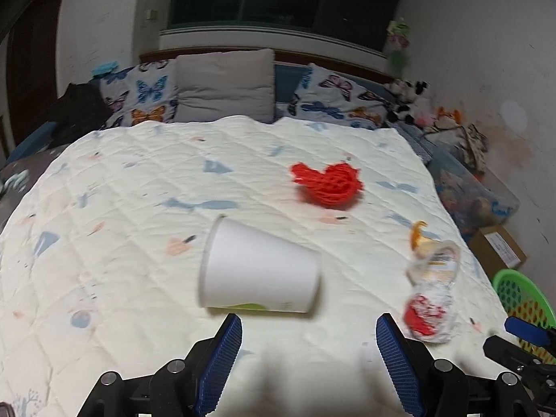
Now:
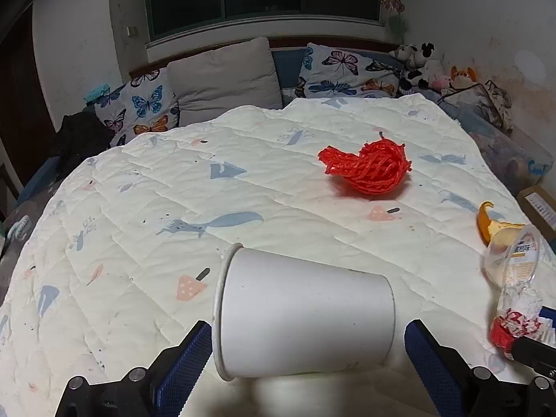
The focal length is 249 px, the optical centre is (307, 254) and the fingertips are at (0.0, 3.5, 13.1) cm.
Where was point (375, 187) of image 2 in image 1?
[329, 198]
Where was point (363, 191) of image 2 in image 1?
[320, 200]
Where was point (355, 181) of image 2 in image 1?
[315, 191]
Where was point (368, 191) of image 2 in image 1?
[323, 201]
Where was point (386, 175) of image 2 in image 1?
[339, 189]
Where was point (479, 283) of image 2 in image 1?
[402, 280]
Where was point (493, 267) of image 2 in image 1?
[414, 269]
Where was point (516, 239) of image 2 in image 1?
[434, 249]
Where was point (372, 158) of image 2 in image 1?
[330, 175]
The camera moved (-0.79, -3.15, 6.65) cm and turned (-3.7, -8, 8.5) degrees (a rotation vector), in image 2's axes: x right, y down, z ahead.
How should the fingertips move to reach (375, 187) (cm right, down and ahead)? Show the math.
Same point in image 1: (329, 198)
Lens distortion: too large to triangulate
Depth ≈ 22.3 cm
Right of the camera ≈ 6.5 cm
Down from the camera ≈ -6.3 cm
Offset = (right, down, depth) - fingertips = (6.5, -6.3, 22.3) - (0.0, 3.5, 13.1) = (6.5, -9.8, 9.2) cm
Between the fingers? no
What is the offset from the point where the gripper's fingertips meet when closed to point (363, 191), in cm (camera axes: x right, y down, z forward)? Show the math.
Same point in image 1: (320, 200)
Lens distortion: too large to triangulate
Depth ≈ 23.5 cm
Right of the camera ≈ 5.6 cm
Down from the camera ≈ -6.2 cm
Offset = (right, down, depth) - fingertips = (5.6, -6.2, 23.5) - (0.0, 3.5, 13.1) = (5.6, -9.7, 10.4) cm
Between the fingers? no
